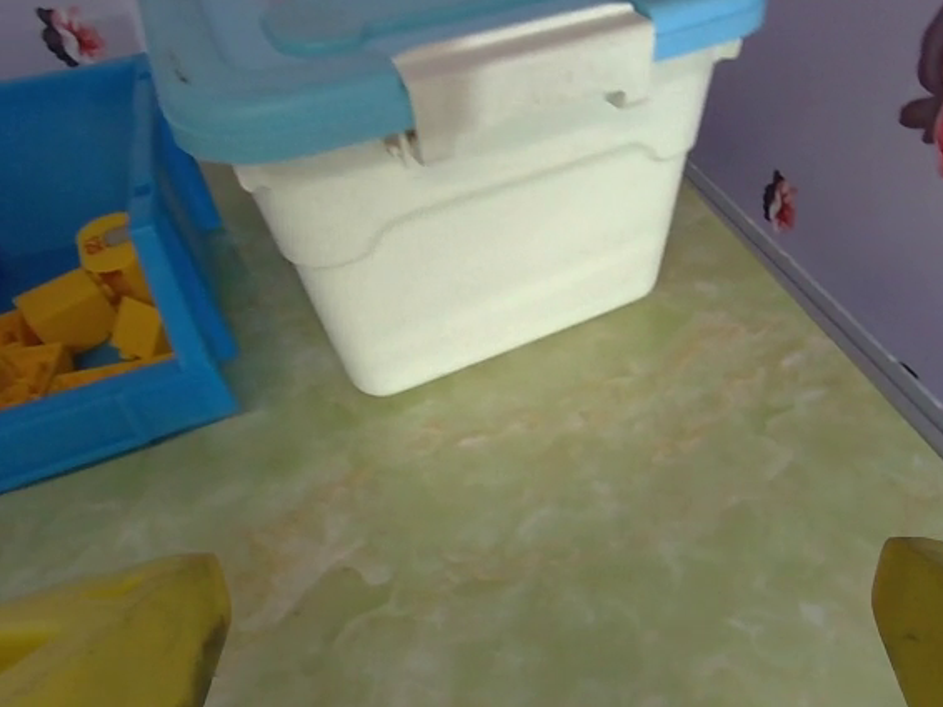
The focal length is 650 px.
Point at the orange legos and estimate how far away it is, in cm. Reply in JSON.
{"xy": [74, 332], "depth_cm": 36.3}
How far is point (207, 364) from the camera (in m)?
0.292
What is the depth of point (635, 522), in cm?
29.1
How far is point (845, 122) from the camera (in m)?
0.402
